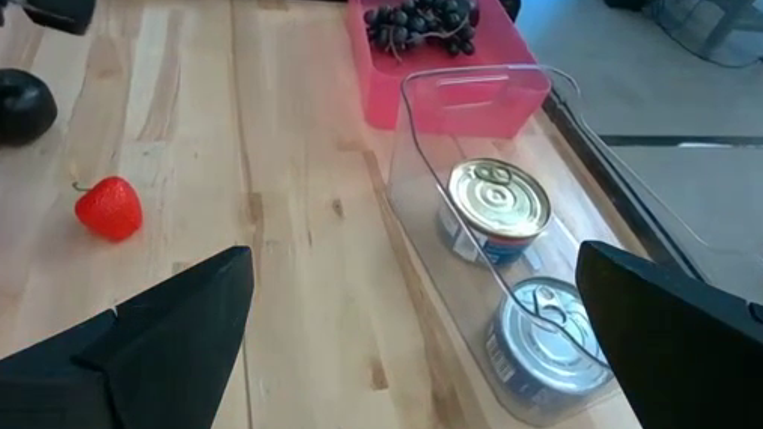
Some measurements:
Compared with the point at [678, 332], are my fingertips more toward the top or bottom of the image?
Top
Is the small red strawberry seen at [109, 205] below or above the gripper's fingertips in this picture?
Above
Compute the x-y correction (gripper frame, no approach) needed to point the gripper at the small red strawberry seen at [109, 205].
7.7 inches to the left / 2.9 inches down
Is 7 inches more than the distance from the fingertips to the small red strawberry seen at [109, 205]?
No
